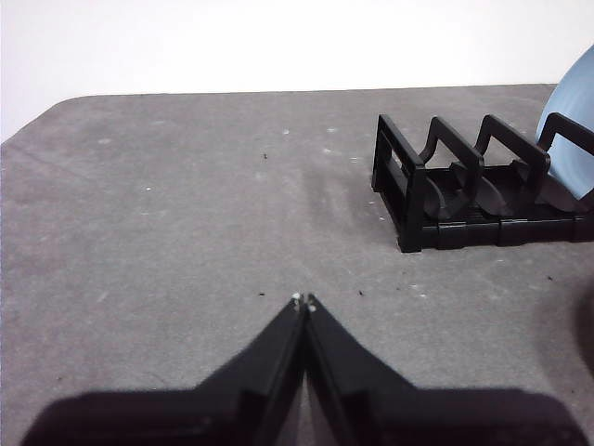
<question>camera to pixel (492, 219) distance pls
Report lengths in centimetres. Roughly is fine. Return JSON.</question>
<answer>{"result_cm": 35}</answer>
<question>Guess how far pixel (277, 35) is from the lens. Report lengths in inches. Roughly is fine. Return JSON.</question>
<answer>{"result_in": 27}</answer>
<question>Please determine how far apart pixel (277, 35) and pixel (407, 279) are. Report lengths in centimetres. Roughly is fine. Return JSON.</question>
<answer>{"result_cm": 53}</answer>
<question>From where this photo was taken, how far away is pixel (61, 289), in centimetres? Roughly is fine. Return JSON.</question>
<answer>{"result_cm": 31}</answer>
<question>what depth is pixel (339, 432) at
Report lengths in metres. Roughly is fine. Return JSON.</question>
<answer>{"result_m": 0.07}</answer>
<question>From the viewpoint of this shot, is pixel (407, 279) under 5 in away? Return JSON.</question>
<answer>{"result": false}</answer>
